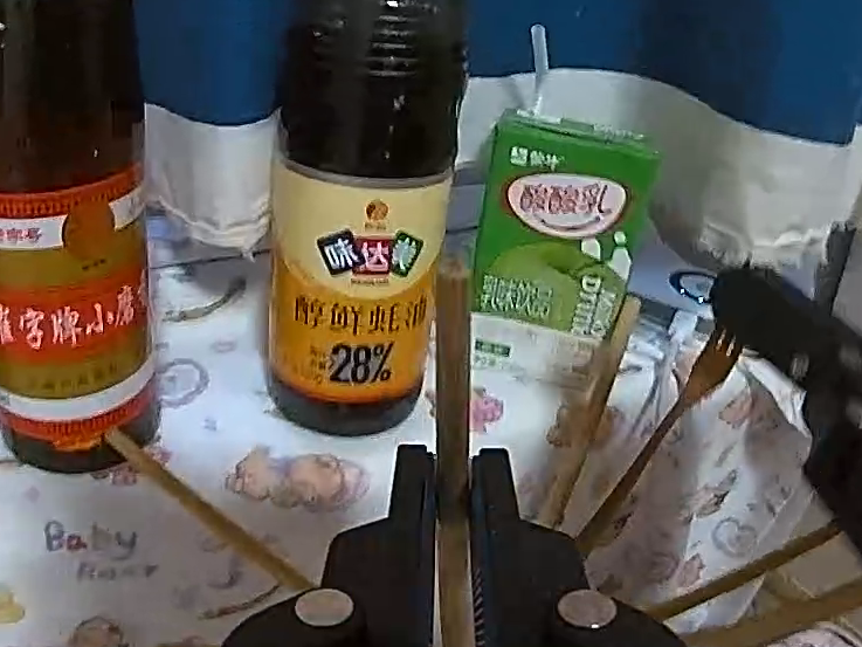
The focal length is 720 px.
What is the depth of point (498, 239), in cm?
28.8
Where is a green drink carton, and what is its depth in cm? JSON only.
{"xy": [565, 191], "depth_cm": 27.5}
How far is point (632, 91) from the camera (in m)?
0.31
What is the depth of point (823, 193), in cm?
25.5
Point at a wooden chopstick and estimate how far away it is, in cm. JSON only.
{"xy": [124, 444], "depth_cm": 20.8}
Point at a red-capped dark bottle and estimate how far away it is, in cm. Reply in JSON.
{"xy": [46, 80], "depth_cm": 16.7}
